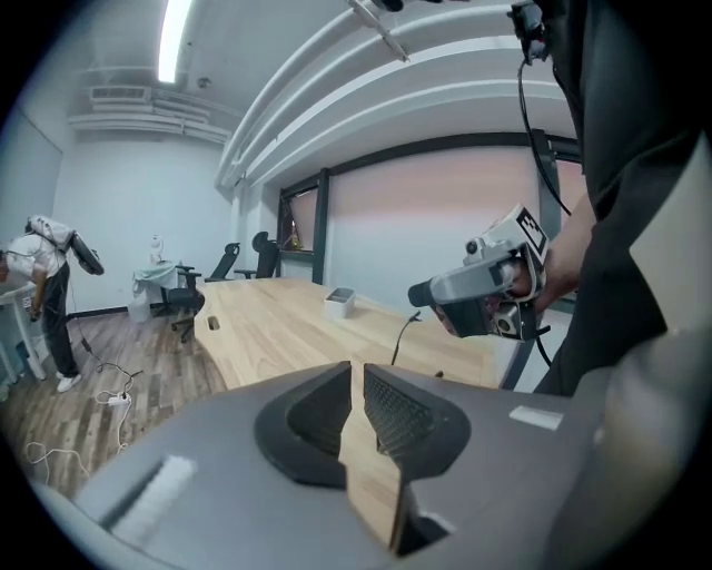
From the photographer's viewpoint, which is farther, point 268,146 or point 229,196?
point 229,196

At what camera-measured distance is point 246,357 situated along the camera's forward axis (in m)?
0.326

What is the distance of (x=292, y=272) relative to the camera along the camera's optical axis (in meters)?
2.156

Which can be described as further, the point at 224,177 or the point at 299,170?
the point at 224,177

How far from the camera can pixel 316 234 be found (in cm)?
161.4

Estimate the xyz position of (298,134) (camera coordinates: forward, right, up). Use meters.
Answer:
(1.176, -0.503, 1.340)

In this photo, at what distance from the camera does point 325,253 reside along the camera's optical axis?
1691 mm

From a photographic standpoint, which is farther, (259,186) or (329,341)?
(259,186)

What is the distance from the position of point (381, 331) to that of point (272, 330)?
0.348m

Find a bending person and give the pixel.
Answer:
[39,291]

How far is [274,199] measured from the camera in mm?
2040

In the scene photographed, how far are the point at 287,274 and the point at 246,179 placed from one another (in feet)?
5.521

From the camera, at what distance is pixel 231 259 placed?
171.1 cm

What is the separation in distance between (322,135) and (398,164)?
693 mm

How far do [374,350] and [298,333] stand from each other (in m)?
0.226

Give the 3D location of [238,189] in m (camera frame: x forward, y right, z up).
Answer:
(2.148, -1.837, 1.474)

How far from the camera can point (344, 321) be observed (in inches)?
23.60

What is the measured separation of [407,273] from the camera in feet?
3.814
